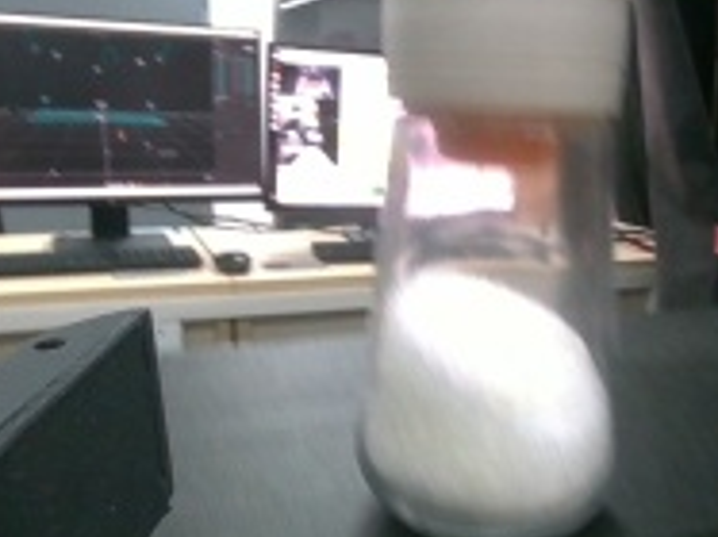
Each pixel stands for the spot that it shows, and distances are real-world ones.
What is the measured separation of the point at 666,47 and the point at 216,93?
0.89 m

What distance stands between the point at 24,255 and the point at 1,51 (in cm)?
36.8

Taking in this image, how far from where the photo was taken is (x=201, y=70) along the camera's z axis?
5.688ft

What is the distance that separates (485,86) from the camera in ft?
0.57

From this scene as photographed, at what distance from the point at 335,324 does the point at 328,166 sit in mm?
447

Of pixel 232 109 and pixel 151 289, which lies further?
pixel 232 109

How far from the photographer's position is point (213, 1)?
3.69 m

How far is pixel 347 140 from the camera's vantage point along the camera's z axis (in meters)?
1.83

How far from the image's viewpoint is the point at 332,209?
1.86 meters

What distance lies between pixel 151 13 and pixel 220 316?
2537 mm

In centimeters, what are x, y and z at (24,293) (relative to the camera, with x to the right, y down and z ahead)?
(-50.3, 3.9, 136.5)

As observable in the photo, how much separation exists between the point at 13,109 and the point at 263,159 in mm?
464

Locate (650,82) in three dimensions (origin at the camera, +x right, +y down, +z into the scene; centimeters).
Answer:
(52.3, -33.4, 144.2)

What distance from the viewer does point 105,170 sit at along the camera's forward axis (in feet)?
5.57

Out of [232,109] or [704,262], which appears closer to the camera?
[704,262]

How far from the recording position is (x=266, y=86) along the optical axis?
1783 mm

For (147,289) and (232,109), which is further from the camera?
(232,109)

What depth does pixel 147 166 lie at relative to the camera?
172.6 cm

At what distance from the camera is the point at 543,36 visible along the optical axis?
171 mm

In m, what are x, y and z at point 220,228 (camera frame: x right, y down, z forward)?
(-0.301, -0.090, 1.946)

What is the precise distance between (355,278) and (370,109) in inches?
18.19
